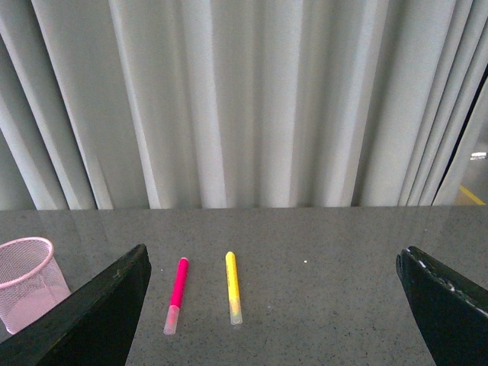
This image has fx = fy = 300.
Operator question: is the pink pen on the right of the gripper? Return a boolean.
false

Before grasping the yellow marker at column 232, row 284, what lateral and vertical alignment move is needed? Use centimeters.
2.6 to the left, then 28.8 down

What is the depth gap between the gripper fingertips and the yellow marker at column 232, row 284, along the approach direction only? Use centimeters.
24.8

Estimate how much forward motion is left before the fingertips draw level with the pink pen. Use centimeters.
23.4

